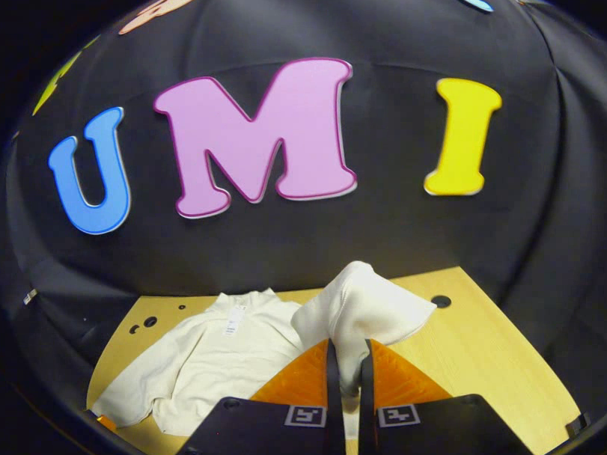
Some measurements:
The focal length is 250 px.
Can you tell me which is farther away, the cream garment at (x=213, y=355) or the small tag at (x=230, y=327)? the small tag
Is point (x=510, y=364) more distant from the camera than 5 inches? yes
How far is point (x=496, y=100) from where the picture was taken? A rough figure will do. 13 inches
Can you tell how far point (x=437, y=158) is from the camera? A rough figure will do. 16 inches
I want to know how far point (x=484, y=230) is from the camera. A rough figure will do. 20 inches
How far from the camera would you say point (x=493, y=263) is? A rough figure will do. 22 inches
